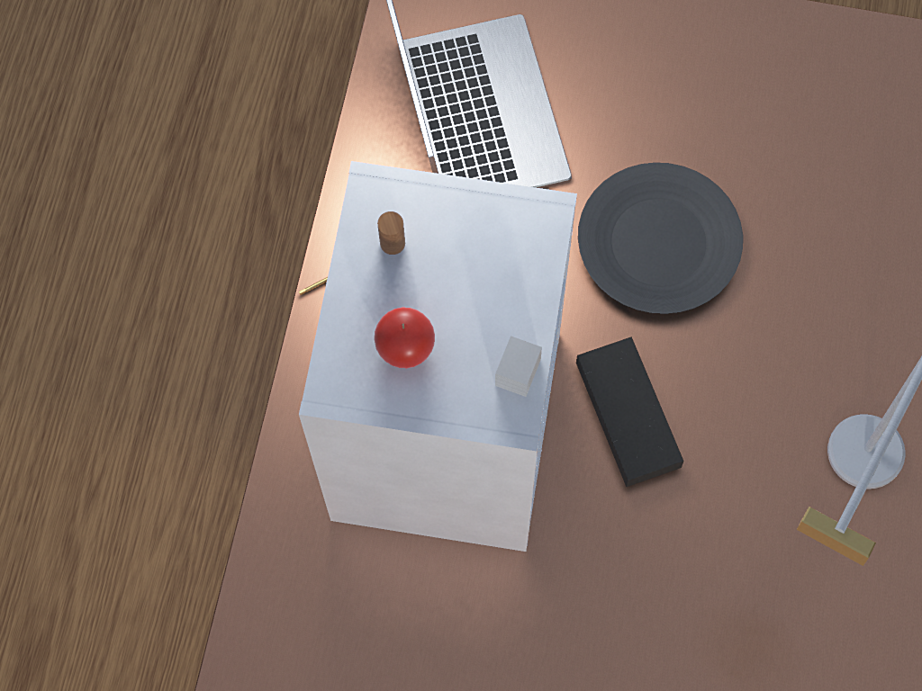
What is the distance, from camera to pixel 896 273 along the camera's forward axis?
8.738 feet

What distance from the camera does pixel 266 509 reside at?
8.344 feet

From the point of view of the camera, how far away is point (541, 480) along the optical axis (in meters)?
2.555

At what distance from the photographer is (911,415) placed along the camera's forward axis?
2.585 meters

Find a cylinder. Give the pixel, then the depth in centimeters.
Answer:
[391, 232], 209.9 centimeters

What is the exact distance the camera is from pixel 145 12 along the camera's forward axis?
372.2 centimetres

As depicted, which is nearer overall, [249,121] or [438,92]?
[438,92]

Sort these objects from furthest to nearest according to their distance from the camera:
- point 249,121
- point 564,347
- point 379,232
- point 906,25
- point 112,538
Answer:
point 249,121
point 112,538
point 906,25
point 564,347
point 379,232

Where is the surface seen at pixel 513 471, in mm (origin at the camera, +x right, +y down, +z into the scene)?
(64, 153, 2154)

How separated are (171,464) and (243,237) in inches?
19.24

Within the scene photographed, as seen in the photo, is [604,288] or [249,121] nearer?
[604,288]

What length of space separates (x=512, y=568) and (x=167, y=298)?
4.099ft

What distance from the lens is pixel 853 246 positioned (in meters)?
2.680

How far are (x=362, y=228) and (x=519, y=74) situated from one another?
2.313 ft

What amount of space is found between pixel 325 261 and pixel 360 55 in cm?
35.8

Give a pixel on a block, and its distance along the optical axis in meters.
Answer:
(518,366), 2.055 meters

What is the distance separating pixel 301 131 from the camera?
3620mm

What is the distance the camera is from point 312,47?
368.9 cm

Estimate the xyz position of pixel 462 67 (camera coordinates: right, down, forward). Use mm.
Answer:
(2, -438, 2780)
